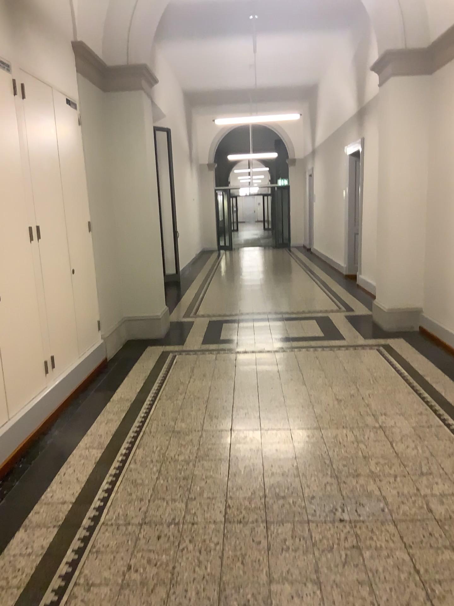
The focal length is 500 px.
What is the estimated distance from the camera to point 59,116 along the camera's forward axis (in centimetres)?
411

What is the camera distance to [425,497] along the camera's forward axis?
261cm

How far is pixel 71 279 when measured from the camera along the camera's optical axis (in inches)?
171

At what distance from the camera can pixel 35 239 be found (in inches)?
141

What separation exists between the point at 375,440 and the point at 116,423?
1810 millimetres

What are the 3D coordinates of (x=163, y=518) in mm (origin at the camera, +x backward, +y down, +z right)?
(-2502, 1105, -313)

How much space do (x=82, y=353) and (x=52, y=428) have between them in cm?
110

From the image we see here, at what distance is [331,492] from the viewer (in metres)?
2.68

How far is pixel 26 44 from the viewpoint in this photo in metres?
3.50

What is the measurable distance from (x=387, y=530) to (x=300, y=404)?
155 centimetres

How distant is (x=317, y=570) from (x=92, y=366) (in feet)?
10.7

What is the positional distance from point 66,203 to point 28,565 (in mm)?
2876

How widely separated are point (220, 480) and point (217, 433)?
61cm

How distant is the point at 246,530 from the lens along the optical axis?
2.39 m

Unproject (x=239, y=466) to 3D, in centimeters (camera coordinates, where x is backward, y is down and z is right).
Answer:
(-299, 101, 8)

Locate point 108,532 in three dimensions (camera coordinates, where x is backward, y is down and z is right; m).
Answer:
(-2.41, 1.13, -0.56)

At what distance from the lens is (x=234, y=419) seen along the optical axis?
144 inches

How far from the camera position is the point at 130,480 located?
2.87m
